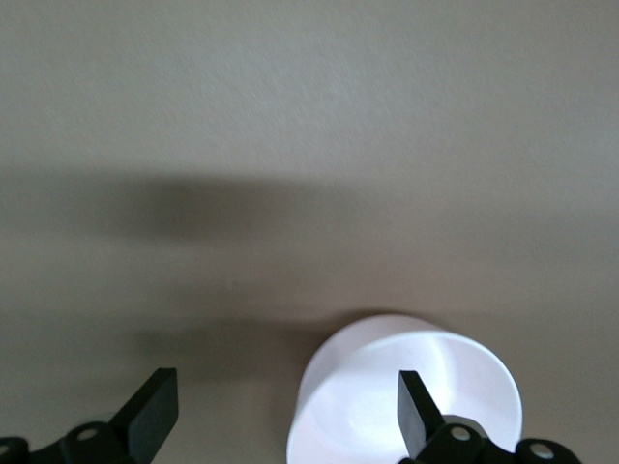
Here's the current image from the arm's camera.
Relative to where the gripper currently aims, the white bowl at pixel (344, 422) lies 29mm to the right and 54mm down.
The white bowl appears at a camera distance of 222mm.
